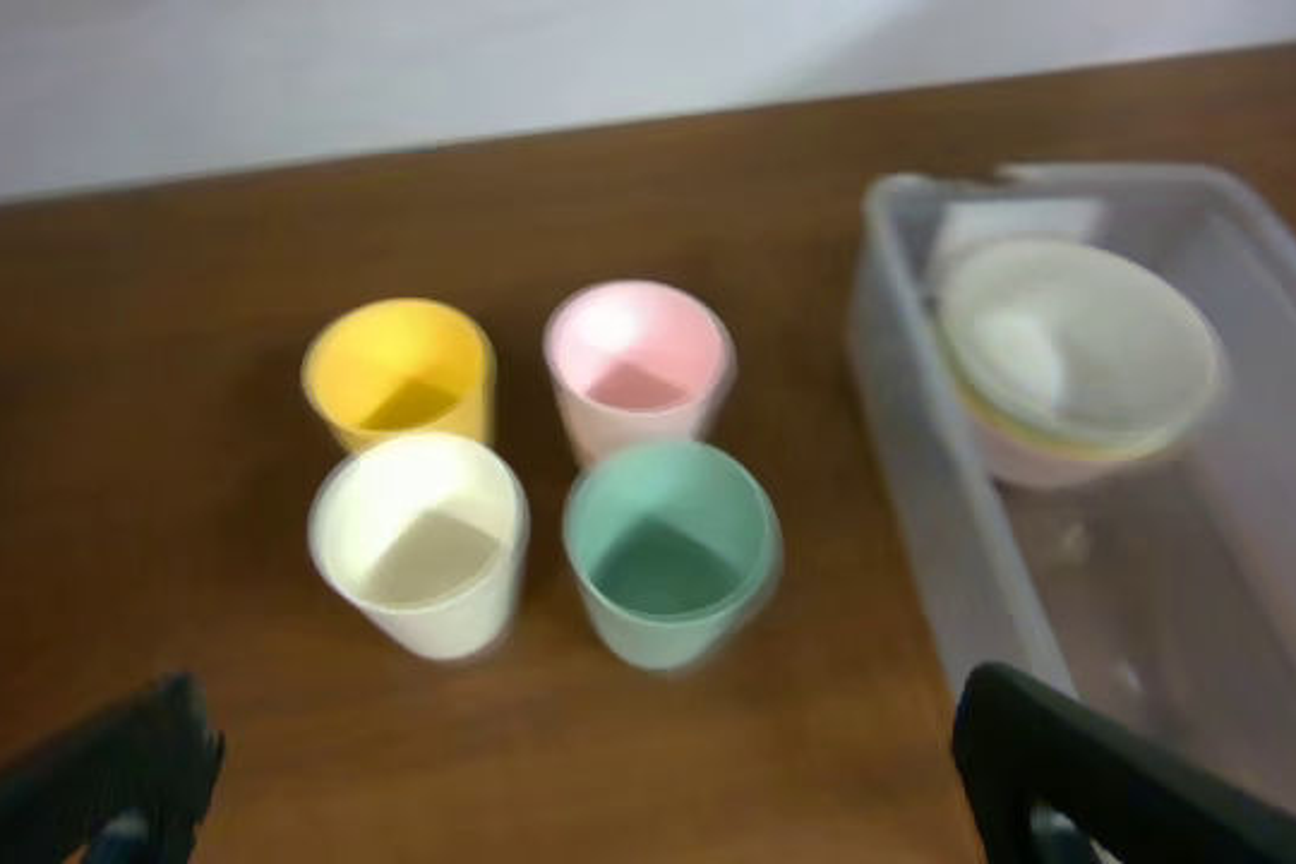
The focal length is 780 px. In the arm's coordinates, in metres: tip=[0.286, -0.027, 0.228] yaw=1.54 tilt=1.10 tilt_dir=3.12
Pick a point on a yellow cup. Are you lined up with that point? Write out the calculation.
Yellow cup: pixel (402, 358)
Spot straight below the gripper: below the picture
Gap right in the picture: about -0.096 m
Gap up in the picture: about 0.224 m
Picture right, in the arm's axes = (cos(yaw), sin(yaw)) = (cos(1.54), sin(1.54)) = (0.031, 1.000)
Picture up, in the arm's axes = (-sin(yaw), cos(yaw)) = (-1.000, 0.031)
Move = gap right * picture right + gap up * picture up = -0.096 * (0.031, 1.000) + 0.224 * (-1.000, 0.031) = (-0.227, -0.089) m
Target = tip + move = (0.286, -0.027) + (-0.227, -0.089) = (0.059, -0.116) m
Distance to move = sqrt((-0.227)^2 + (-0.089)^2) = 0.244 m
Lined up (within 0.02 m)? 0.244 >= 0.02, so no
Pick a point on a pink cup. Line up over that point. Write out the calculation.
Pink cup: pixel (634, 344)
Spot straight below the gripper: below the picture
Gap right in the picture: about 0.016 m
Gap up in the picture: about 0.222 m
Picture right, in the arm's axes = (cos(yaw), sin(yaw)) = (cos(1.54), sin(1.54)) = (0.031, 1.000)
Picture up, in the arm's axes = (-sin(yaw), cos(yaw)) = (-1.000, 0.031)
Move = gap right * picture right + gap up * picture up = 0.016 * (0.031, 1.000) + 0.222 * (-1.000, 0.031) = (-0.222, 0.023) m
Target = tip + move = (0.286, -0.027) + (-0.222, 0.023) = (0.064, -0.004) m
Distance to move = sqrt((-0.222)^2 + 0.023^2) = 0.223 m
Lined up before moving (within 0.02 m)? 0.223 >= 0.02, so no
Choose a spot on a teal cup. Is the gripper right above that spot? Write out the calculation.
Teal cup: pixel (673, 538)
Spot straight below the gripper: below the picture
Gap right in the picture: about 0.032 m
Gap up in the picture: about 0.148 m
Picture right, in the arm's axes = (cos(yaw), sin(yaw)) = (cos(1.54), sin(1.54)) = (0.031, 1.000)
Picture up, in the arm's axes = (-sin(yaw), cos(yaw)) = (-1.000, 0.031)
Move = gap right * picture right + gap up * picture up = 0.032 * (0.031, 1.000) + 0.148 * (-1.000, 0.031) = (-0.147, 0.037) m
Target = tip + move = (0.286, -0.027) + (-0.147, 0.037) = (0.139, 0.010) m
Distance to move = sqrt((-0.147)^2 + 0.037^2) = 0.152 m
Lined up (within 0.02 m)? 0.152 >= 0.02, so no
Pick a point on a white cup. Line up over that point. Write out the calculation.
White cup: pixel (416, 519)
Spot straight below the gripper: below the picture
Gap right in the picture: about -0.083 m
Gap up in the picture: about 0.147 m
Picture right, in the arm's axes = (cos(yaw), sin(yaw)) = (cos(1.54), sin(1.54)) = (0.031, 1.000)
Picture up, in the arm's axes = (-sin(yaw), cos(yaw)) = (-1.000, 0.031)
Move = gap right * picture right + gap up * picture up = -0.083 * (0.031, 1.000) + 0.147 * (-1.000, 0.031) = (-0.150, -0.078) m
Target = tip + move = (0.286, -0.027) + (-0.150, -0.078) = (0.136, -0.105) m
Distance to move = sqrt((-0.150)^2 + (-0.078)^2) = 0.169 m
Lined up before moving (within 0.02 m)? 0.169 >= 0.02, so no
